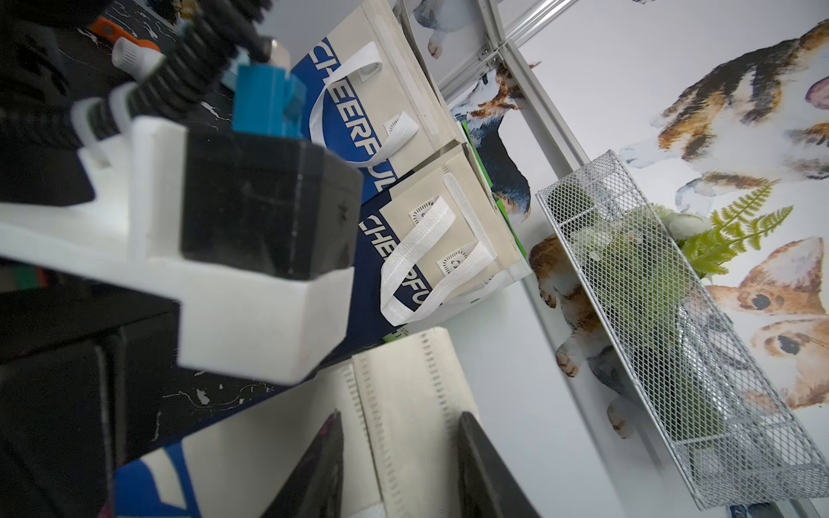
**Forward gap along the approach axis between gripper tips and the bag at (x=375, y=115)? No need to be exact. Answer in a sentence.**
In the gripper's forward direction, the gap from the tips to the bag at (x=375, y=115) measures 33 centimeters.

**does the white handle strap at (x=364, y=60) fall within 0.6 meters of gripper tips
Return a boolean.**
True

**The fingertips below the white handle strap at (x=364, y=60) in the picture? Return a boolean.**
True.

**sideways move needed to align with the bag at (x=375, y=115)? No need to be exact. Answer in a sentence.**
To be in line with the bag at (x=375, y=115), the fingertips should slide 4 centimeters to the left.

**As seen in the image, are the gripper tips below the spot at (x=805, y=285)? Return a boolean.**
True.

